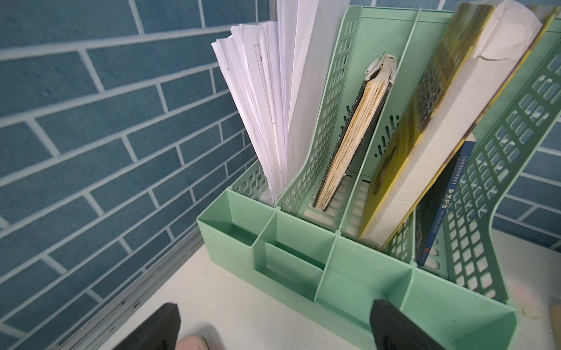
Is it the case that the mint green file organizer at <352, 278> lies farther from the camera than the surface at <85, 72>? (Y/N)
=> Y.
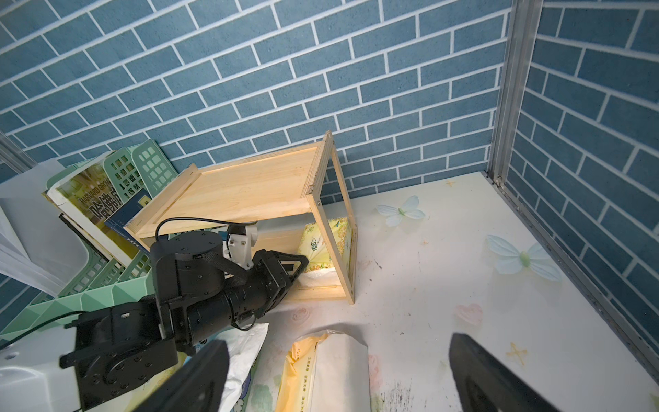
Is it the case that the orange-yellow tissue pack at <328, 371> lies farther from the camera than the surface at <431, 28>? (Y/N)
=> N.
